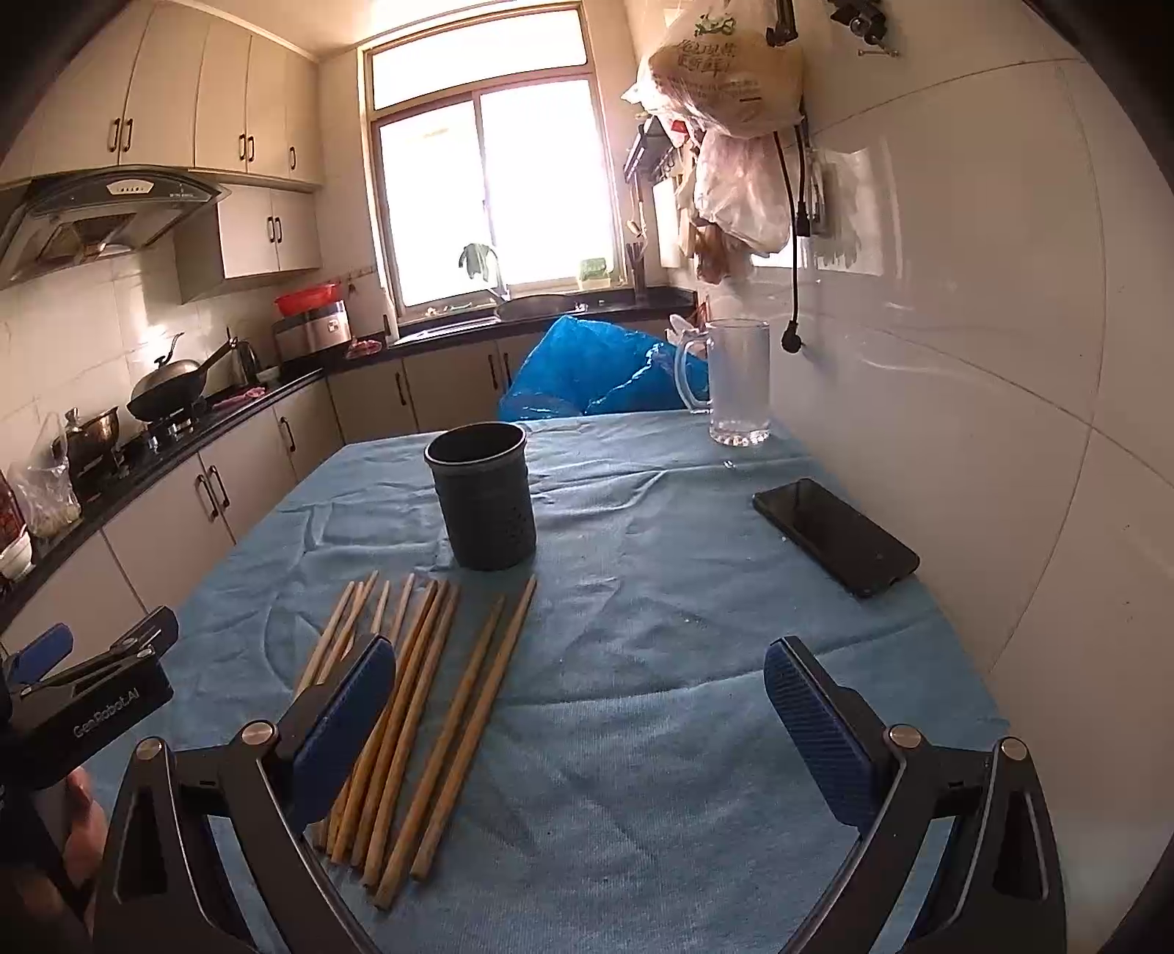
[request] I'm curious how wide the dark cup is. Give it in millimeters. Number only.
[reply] 71
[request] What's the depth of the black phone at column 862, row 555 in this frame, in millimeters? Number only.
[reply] 307
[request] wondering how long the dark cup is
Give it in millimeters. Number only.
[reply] 125
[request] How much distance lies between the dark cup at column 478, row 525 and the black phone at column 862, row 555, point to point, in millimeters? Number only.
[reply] 305
